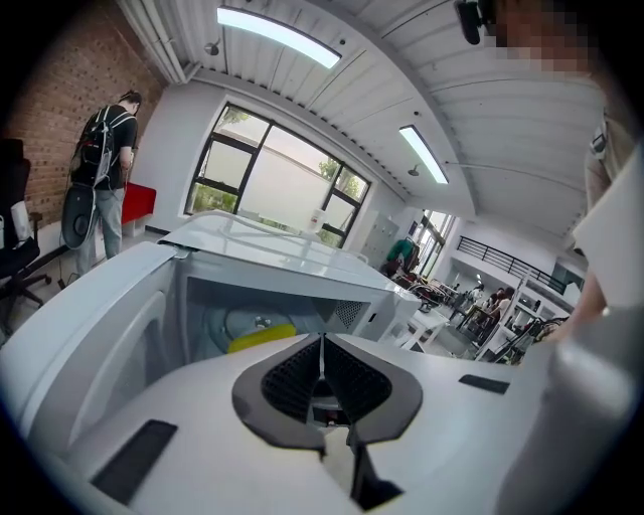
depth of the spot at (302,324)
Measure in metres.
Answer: The camera is 0.40 m from the spot at (302,324).
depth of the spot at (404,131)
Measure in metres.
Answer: The camera is 1.33 m from the spot at (404,131).
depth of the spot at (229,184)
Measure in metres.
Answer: The camera is 2.40 m from the spot at (229,184).
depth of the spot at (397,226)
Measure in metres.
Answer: The camera is 3.51 m from the spot at (397,226).
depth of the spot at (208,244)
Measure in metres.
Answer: The camera is 0.13 m from the spot at (208,244).
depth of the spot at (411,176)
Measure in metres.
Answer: The camera is 2.85 m from the spot at (411,176).
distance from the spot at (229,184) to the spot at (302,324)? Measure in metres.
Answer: Estimated: 3.02 m.
